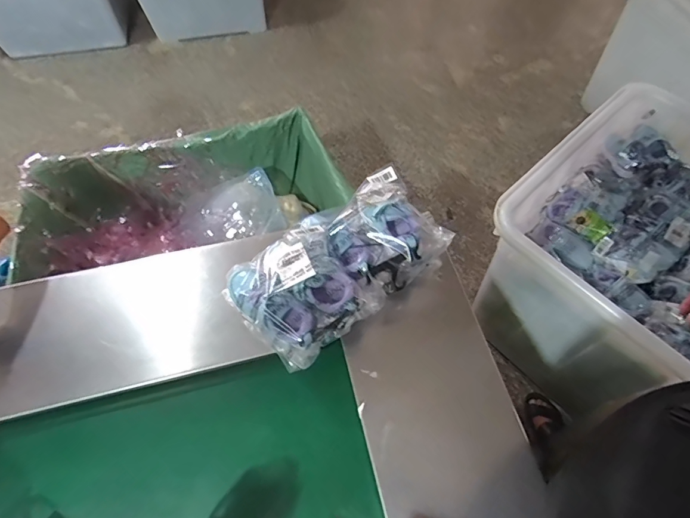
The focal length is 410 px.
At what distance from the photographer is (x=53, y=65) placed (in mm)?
2232

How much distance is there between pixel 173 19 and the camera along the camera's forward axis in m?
2.243

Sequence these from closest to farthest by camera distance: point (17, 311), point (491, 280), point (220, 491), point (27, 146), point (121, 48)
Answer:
point (220, 491) < point (17, 311) < point (491, 280) < point (27, 146) < point (121, 48)

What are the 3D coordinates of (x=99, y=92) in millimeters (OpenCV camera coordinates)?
(-1221, -830, 2122)

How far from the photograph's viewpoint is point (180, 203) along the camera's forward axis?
1.252 m

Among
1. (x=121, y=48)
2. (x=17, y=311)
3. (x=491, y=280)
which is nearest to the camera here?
(x=17, y=311)

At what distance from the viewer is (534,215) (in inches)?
44.59

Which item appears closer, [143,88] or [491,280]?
[491,280]

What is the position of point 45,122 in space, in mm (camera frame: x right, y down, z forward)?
(-1419, -652, 2040)

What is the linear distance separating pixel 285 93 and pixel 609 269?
168.2 centimetres

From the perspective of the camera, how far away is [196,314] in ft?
2.763

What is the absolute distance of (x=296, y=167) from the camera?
4.223 feet

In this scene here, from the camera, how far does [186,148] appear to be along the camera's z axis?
1100mm

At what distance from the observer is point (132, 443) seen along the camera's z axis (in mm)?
661

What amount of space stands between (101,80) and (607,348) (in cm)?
250.9

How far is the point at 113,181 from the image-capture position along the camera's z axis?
1124 millimetres

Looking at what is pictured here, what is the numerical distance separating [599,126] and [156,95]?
1995mm

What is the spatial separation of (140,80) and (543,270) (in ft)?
7.213

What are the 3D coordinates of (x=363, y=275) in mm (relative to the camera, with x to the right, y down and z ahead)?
(31, 26, 648)

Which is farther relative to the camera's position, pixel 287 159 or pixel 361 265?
pixel 287 159

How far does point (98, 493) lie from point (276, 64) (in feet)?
6.819

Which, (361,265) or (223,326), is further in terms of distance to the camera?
(223,326)

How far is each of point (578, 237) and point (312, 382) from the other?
2.647 ft
